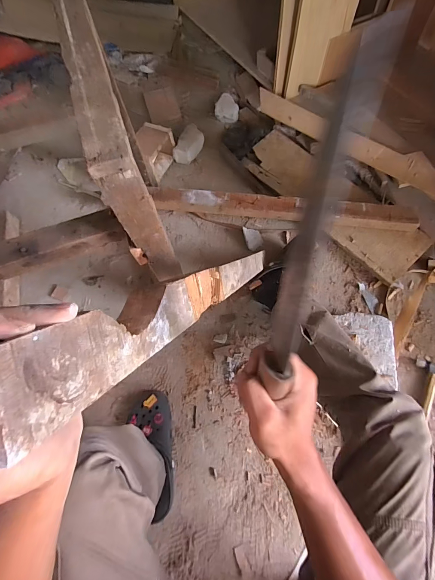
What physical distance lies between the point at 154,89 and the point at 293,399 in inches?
57.45

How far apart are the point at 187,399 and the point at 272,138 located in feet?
2.959

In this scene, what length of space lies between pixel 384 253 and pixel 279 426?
2.494 ft

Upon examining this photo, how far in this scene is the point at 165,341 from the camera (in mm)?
307

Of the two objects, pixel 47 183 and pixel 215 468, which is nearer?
pixel 215 468

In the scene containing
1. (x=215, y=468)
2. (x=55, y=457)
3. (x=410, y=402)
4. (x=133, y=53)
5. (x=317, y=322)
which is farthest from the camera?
(x=133, y=53)

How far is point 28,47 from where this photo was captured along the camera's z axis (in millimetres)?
1457

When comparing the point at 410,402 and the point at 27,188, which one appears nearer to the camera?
the point at 410,402

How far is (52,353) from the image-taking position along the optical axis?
188mm

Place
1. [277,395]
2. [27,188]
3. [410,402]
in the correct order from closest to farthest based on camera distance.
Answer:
1. [277,395]
2. [410,402]
3. [27,188]

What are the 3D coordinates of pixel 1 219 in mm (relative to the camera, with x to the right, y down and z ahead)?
(-682, -229, 985)

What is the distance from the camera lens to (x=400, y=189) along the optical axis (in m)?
0.920

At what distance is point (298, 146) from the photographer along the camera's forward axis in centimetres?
100.7

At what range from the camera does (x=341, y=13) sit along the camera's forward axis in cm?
92.4

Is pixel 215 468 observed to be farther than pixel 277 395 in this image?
Yes

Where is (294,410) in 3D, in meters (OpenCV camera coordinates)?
(0.071, 0.109, 0.282)

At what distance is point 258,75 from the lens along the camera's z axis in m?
1.222

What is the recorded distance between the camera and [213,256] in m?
0.984

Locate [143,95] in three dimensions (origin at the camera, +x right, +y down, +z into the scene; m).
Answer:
(-0.323, -0.856, 1.285)

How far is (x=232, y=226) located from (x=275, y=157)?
0.978ft

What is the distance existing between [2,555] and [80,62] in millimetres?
593

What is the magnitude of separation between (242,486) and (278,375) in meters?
0.577

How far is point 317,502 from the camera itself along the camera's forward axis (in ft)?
0.963
